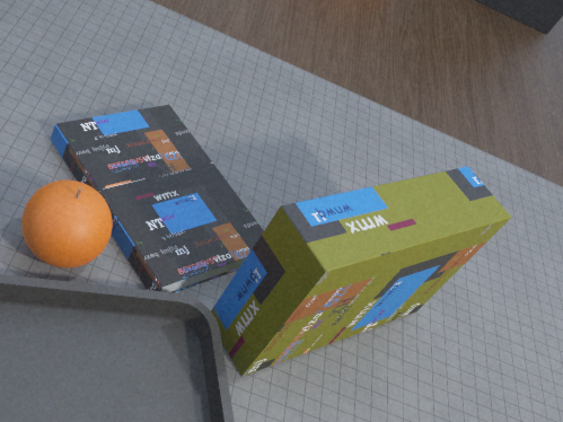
Does the camera see the box near (352, 264) from a shorter distance than the book near (160, 196)? Write 1 for yes and 0 for no. 1
Does the camera see the spot at (78, 267) from a shorter distance than the spot at (496, 139)? Write 1 for yes and 0 for no. 1
Does the camera see the spot at (366, 19) from a shorter distance than the spot at (146, 331)? Write 1 for yes and 0 for no. 0
Does the camera see the spot at (253, 146) from a shorter distance than the spot at (40, 396)? Write 1 for yes and 0 for no. 0
Estimate the camera's range to the spot at (66, 412). A rough figure will do. about 21 inches
